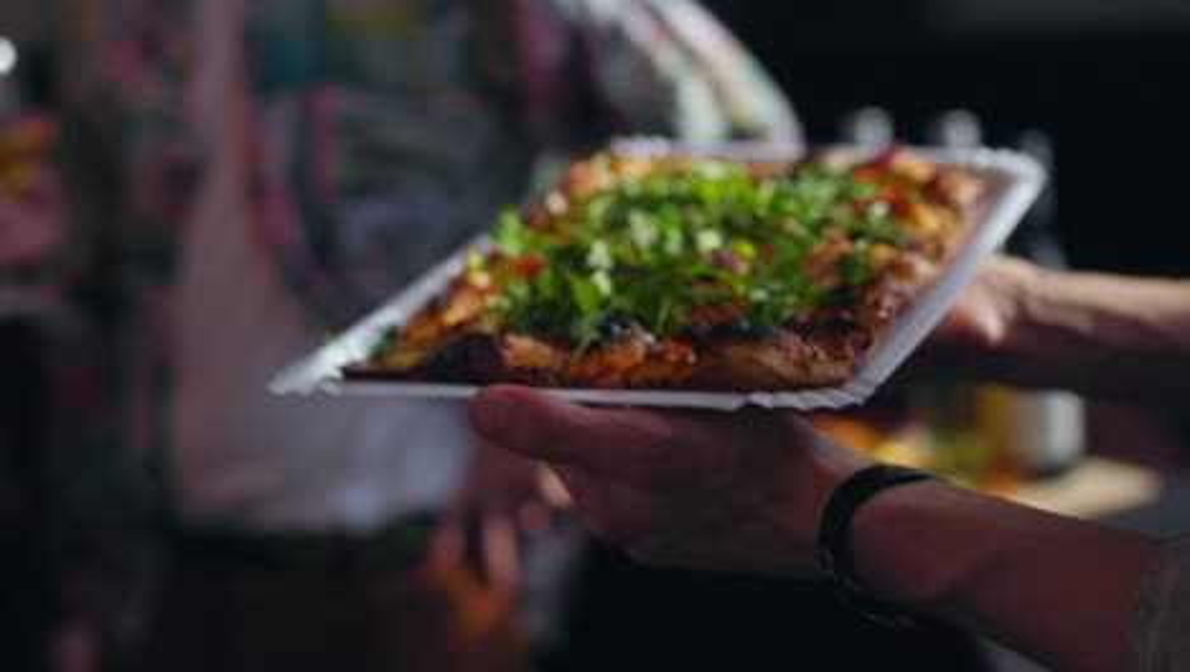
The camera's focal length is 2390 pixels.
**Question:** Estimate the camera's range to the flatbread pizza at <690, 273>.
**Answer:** The flatbread pizza at <690, 273> lies at roughly 0.98 m from the camera.

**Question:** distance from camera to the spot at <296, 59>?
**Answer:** The estimated depth of the spot at <296, 59> from the camera is 1.29 m.

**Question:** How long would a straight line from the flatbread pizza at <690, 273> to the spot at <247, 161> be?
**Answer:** distance from the flatbread pizza at <690, 273> to the spot at <247, 161> is roughly 0.41 m

